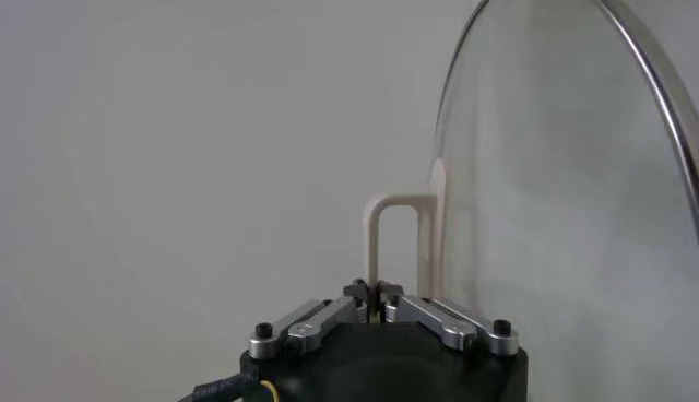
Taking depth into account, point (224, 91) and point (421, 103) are 31.3 centimetres apart.
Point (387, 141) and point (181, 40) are 35.9 centimetres apart.
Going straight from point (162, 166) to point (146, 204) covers 7.1 centimetres.
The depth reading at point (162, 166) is 59.5 centimetres.
